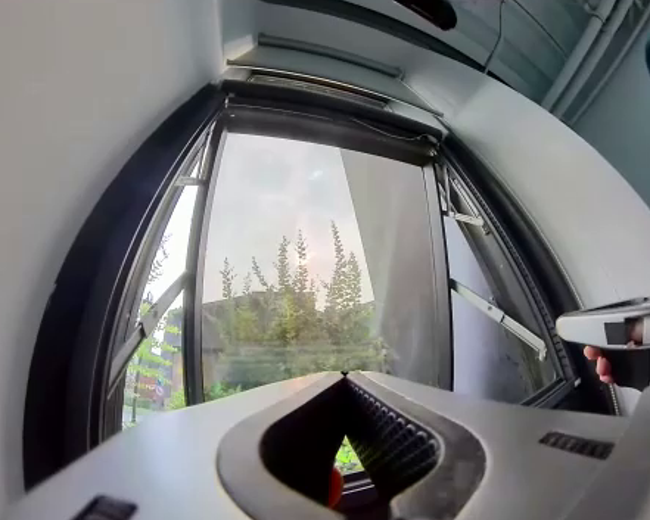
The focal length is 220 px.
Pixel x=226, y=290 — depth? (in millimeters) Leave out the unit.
492

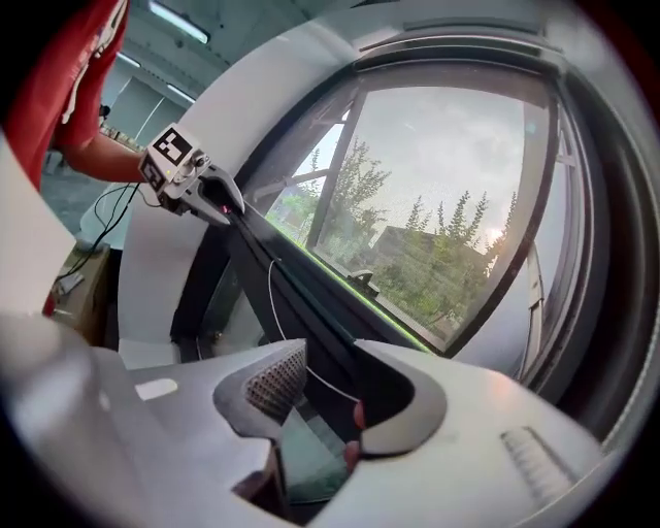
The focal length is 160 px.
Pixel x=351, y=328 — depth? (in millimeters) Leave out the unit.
138

